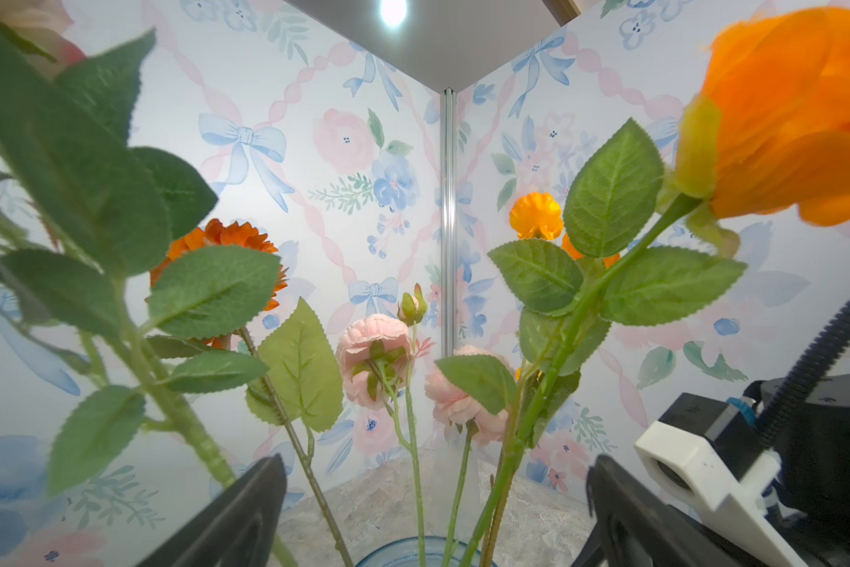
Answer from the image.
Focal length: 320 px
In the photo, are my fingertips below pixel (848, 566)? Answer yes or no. No.
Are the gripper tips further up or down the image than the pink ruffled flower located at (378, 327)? Down.
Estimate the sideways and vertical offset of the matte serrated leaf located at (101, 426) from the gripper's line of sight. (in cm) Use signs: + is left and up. 10.8, 0.4
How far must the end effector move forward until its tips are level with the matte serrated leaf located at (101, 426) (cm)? 1.4
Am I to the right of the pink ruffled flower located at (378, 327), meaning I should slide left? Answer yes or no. Yes.
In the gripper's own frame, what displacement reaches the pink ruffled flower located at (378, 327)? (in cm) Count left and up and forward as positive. 4.5, -5.7, 16.3
